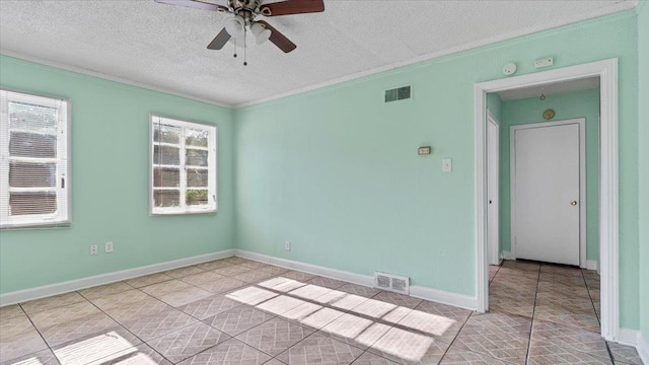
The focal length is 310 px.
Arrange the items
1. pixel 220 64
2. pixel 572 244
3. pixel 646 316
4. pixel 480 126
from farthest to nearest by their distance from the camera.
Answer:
pixel 572 244 > pixel 220 64 > pixel 480 126 > pixel 646 316

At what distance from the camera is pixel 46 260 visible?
3408mm

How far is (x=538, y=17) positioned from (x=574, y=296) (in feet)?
9.36

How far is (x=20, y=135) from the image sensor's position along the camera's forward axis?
3256 millimetres

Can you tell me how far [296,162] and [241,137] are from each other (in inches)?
53.7

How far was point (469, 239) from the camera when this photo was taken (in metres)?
3.03

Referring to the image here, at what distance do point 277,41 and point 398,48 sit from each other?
1.30 metres

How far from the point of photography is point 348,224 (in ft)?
12.9

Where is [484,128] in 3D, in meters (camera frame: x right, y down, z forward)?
(1.55, -0.53, 2.98)

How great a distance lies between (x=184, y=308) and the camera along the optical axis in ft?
10.1

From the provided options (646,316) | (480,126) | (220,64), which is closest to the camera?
(646,316)

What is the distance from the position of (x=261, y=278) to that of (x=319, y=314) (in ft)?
4.54

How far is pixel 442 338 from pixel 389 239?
1.26 meters

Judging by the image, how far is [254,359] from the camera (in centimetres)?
218

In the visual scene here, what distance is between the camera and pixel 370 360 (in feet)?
7.11

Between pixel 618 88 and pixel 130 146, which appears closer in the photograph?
pixel 618 88

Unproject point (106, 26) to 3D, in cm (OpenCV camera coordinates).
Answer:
(-189, -135, 267)

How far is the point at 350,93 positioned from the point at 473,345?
2950mm

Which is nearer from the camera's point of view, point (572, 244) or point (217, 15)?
point (217, 15)

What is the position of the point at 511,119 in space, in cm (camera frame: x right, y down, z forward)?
(302, -102, 496)

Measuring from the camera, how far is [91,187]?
3736 mm

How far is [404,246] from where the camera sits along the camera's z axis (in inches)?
136

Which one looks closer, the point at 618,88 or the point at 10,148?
the point at 618,88
